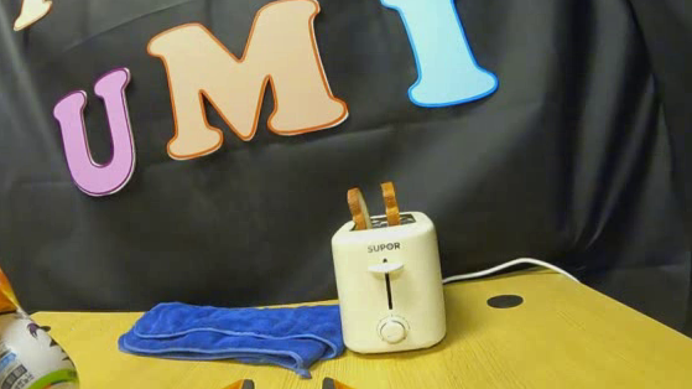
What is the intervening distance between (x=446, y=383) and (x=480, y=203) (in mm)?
419

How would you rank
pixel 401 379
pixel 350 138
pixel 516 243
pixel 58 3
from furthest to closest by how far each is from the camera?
pixel 58 3 > pixel 350 138 > pixel 516 243 > pixel 401 379

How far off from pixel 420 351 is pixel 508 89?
54.1 centimetres

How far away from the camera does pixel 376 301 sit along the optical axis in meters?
0.436

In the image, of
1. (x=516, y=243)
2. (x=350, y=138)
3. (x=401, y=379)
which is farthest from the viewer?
(x=350, y=138)

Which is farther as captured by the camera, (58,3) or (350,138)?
(58,3)

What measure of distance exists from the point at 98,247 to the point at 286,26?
0.740 meters

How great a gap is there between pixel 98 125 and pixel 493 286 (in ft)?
3.168

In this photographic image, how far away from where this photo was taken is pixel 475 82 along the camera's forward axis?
27.85 inches

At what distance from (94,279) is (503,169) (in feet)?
3.164

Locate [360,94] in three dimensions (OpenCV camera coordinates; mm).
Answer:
(33, -225, 767)

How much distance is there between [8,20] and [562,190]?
173.4 cm

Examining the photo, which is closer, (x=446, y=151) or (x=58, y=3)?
(x=446, y=151)

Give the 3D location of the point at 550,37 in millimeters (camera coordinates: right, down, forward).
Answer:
(401, -340, 636)

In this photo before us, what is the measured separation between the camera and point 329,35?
30.56 inches

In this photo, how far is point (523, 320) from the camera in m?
0.477

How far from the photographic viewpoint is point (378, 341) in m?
0.435

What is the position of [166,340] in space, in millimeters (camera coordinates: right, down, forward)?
(-263, 247, 511)

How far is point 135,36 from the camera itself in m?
0.814

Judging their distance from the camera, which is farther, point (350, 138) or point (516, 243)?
point (350, 138)

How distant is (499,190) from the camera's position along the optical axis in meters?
0.683

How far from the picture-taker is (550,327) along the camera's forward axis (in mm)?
433

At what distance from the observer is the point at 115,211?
2.704 feet
